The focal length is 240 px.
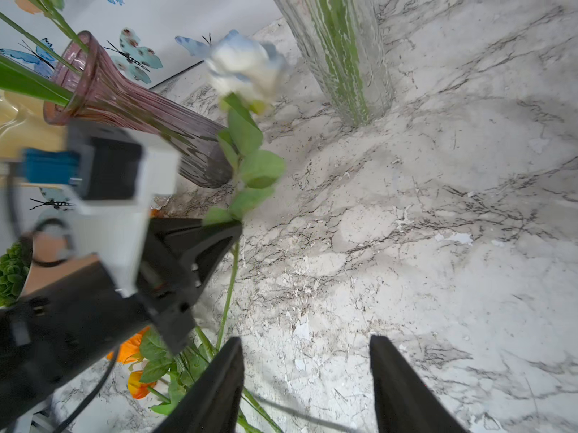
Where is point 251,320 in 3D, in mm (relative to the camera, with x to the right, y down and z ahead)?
(-51, 136, 344)

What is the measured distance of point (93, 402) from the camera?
49.2cm

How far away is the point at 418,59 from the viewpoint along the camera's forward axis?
0.294 m

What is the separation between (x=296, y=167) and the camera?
14.01 inches

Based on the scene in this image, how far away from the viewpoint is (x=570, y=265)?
195mm

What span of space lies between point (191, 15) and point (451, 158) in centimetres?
51.8

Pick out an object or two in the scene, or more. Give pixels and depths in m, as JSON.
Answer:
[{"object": "marble tabletop", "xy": [476, 225], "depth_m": 0.233}]

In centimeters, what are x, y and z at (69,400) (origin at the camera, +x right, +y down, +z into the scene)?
(-45.8, 36.0, 53.3)

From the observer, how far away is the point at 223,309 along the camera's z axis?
0.373 m

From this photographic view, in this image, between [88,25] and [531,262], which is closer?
[531,262]

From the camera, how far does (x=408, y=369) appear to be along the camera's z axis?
74mm

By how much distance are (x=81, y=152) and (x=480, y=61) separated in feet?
1.202

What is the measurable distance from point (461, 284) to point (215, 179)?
13.78 inches

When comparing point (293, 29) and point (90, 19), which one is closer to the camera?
point (293, 29)

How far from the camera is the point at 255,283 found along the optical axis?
353 mm

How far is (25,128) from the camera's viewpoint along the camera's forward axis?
0.301 metres

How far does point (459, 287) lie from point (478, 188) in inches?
3.78

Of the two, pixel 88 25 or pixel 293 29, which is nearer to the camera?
pixel 293 29
